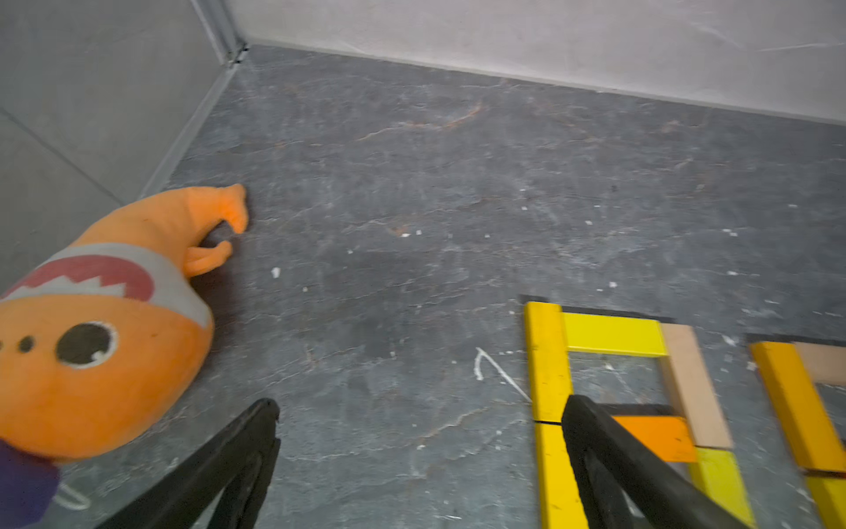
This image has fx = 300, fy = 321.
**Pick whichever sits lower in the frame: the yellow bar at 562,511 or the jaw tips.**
The yellow bar at 562,511.

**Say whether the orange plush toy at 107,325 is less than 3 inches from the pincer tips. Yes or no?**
No.

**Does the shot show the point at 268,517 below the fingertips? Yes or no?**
Yes.

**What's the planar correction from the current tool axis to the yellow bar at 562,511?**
Right 9.5 centimetres, then down 14.8 centimetres.

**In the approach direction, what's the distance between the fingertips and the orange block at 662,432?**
8.1 centimetres.

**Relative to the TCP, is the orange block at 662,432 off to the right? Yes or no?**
Yes.

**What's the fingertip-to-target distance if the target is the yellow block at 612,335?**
23.2 centimetres.

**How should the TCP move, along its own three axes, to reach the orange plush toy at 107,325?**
Left 18.6 centimetres, then down 2.7 centimetres, then forward 7.5 centimetres.

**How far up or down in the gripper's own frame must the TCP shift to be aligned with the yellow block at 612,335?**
Down 8.8 centimetres.

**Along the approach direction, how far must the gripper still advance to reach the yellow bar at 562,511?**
4.2 centimetres.

